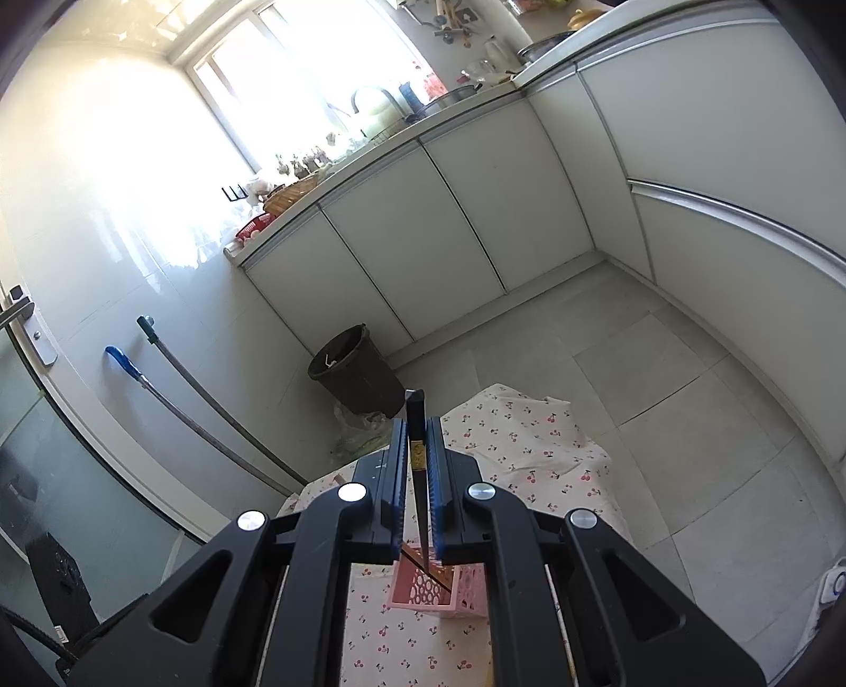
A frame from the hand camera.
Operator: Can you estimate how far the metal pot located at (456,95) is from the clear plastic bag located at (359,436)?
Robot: 127.3 cm
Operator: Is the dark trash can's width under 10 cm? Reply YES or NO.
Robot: NO
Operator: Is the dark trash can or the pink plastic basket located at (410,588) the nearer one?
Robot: The pink plastic basket
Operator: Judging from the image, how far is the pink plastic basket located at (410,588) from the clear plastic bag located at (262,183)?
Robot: 176.3 cm
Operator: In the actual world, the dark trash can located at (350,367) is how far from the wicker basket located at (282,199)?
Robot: 69.7 cm
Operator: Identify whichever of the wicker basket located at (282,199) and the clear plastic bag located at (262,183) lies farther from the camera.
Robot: The clear plastic bag
